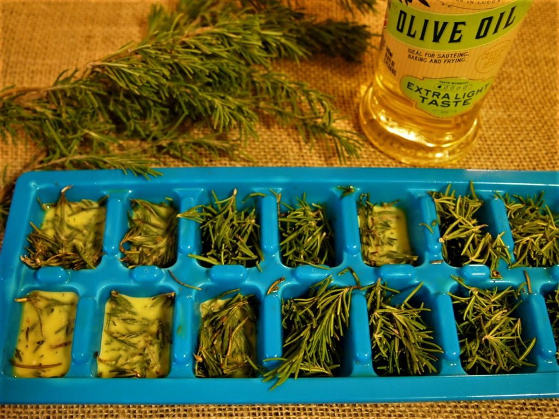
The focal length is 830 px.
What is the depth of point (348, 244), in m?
0.36
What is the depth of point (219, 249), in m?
0.37
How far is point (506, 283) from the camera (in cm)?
36.0
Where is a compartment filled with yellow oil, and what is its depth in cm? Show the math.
Position in the image: (136, 336)
Opposite edges: (120, 376), (150, 297)
Size in the image = √((150 - 120)² + (376 - 297)²) = 85 px
Physical size ≈ 3.6 cm
Distance = focal length × physical size / size in the image = 830 × 3.6 / 85 = 35.2 cm
